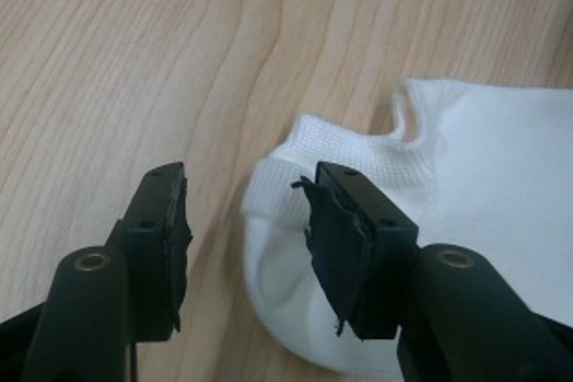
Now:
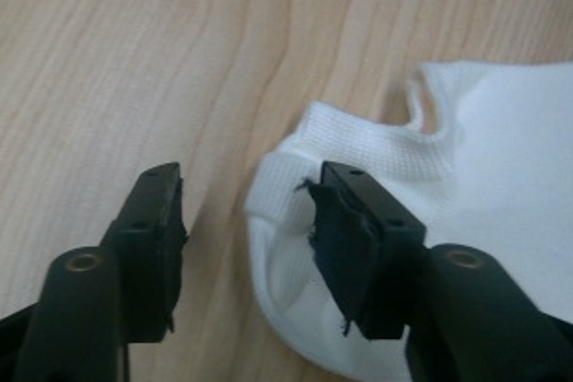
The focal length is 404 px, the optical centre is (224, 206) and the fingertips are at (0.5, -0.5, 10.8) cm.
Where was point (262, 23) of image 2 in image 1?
[257, 13]
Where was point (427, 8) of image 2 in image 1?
[399, 24]
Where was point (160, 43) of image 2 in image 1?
[163, 30]
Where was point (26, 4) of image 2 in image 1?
out of view
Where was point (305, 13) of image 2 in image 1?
[295, 4]
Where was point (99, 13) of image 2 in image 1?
[107, 2]
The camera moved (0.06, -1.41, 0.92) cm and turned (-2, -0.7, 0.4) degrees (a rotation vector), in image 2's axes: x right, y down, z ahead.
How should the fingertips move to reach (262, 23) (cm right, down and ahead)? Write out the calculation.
In image 1: (257, 13)
Lens distortion: small
Corrected for the turn = (257, 13) rotated by (2, 0.7, -0.4) degrees = (261, -5)
Disparity in y = -5 − 23 = -28 px
Pixels from centre = -5 − 206 = -211 px
Depth = (focal length × move down − pixels from centre × move ahead) / disparity = (404 × (-1.41) − (-211) × 0.92) / (-28) = (-569.64 − (-194.12)) / (-28) = -375.52 / (-28) = 13.4 cm
Right of the camera = (x − centre x) × depth / focal length = (262 − 224) × 13.4 / 404 = 1.3 cm
Down from the camera = (y − centre y) × depth / focal length = (23 − 206) × 13.4 / 404 = -6.1 cm
Offset = (right, down, depth) − fingertips = (1.3, -6.1, 13.4) − (0.5, -0.5, 10.8) = (0.8, -5.6, 2.6) cm
Between the fingers? no
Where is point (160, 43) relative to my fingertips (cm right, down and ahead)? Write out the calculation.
In image 1: (163, 30)
Lens distortion: small
Corrected for the turn = (163, 30) rotated by (2, 0.7, -0.4) degrees = (166, 14)
Disparity in y = 14 − 43 = -29 px
Pixels from centre = 14 − 206 = -192 px
Depth = (focal length × move down − pixels from centre × move ahead) / disparity = (404 × (-1.41) − (-192) × 0.92) / (-29) = (-569.64 − (-176.64)) / (-29) = -393 / (-29) = 13.6 cm
Right of the camera = (x − centre x) × depth / focal length = (160 − 224) × 13.6 / 404 = -2.2 cm
Down from the camera = (y − centre y) × depth / focal length = (43 − 206) × 13.6 / 404 = -5.5 cm
Offset = (right, down, depth) − fingertips = (-2.2, -5.5, 13.6) − (0.5, -0.5, 10.8) = (-2.7, -5.0, 2.8) cm
Between the fingers? no
